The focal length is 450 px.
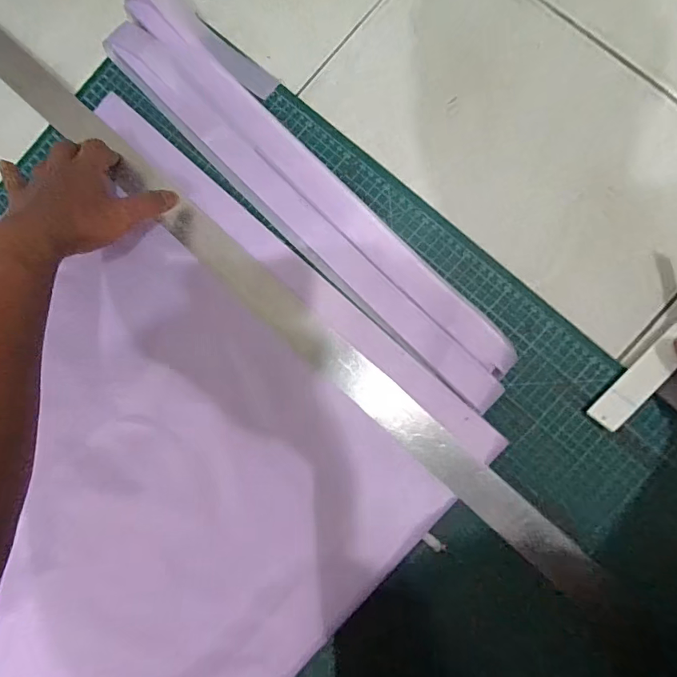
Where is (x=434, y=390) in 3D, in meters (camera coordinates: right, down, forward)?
(0.086, 0.046, 0.426)

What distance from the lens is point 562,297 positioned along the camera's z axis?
1.456 feet

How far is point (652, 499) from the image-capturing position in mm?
442

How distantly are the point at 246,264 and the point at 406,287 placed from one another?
152 mm

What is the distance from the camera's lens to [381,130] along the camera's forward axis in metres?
0.436

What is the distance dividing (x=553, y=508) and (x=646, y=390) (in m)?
0.133

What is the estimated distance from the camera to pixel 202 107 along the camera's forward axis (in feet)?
1.365

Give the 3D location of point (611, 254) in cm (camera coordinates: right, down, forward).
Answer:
(25.2, -8.0, 44.3)

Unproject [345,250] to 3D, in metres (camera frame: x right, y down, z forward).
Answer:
(0.005, -0.086, 0.424)

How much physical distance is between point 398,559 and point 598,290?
0.310 metres

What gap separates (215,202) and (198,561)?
1.137ft

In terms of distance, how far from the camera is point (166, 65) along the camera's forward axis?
40.8 centimetres

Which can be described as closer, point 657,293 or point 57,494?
point 57,494

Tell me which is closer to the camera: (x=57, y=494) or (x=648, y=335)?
(x=57, y=494)

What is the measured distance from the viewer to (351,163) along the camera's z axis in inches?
16.92

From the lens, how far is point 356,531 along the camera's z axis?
0.422 meters

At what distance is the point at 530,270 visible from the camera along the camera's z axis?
44.4 centimetres

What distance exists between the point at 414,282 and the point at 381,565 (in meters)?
0.260

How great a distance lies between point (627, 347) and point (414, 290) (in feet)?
0.667

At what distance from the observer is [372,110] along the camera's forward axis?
437 millimetres
